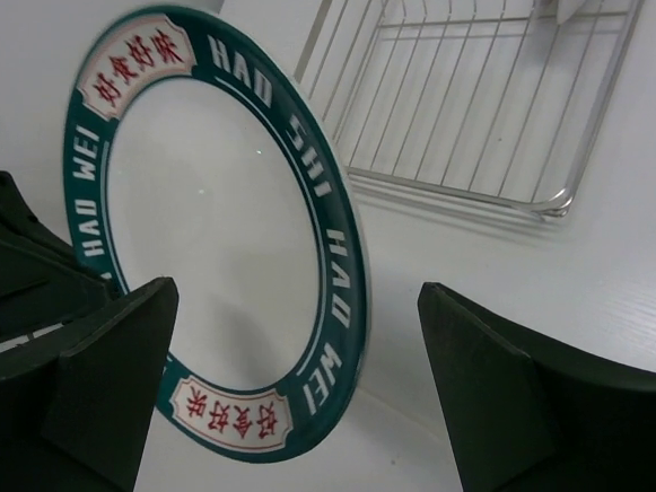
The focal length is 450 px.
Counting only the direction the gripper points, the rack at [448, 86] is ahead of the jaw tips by 37.0 centimeters.
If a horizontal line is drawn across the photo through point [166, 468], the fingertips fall above it.
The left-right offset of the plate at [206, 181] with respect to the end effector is 3.5 centimeters left.
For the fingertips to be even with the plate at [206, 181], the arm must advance 4.7 centimeters.
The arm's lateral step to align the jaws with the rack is 17.3 centimeters right.
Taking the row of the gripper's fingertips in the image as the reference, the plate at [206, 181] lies above it.
